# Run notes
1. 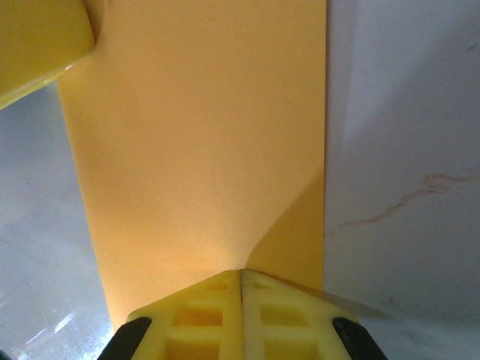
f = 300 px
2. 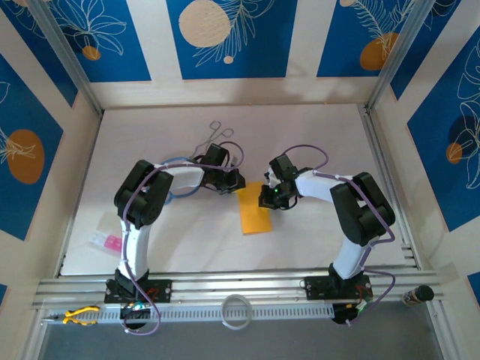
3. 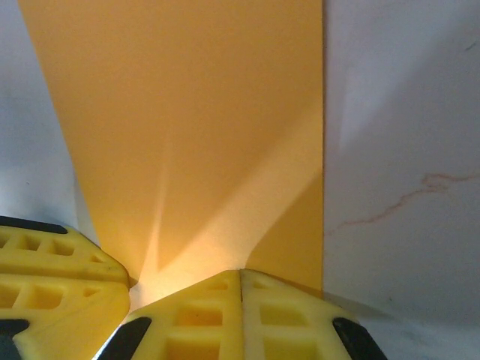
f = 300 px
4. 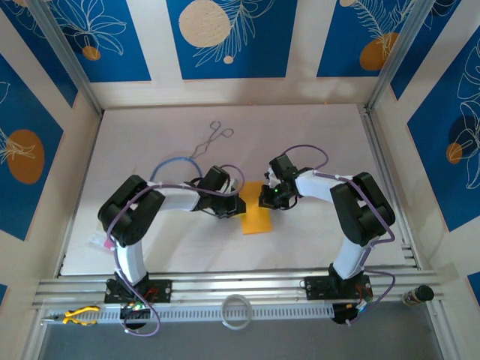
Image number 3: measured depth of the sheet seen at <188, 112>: 8.1cm
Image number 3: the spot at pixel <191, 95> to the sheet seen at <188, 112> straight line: 0.5cm
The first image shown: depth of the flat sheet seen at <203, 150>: 8.3cm
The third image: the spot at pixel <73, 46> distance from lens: 9.6cm
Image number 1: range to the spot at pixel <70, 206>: 13.2cm
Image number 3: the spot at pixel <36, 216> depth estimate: 15.4cm
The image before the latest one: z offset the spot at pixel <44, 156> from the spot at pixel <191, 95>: 5.1cm
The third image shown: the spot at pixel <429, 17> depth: 4.9cm
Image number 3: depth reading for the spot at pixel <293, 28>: 6.0cm
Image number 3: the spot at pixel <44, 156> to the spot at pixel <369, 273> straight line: 13.5cm
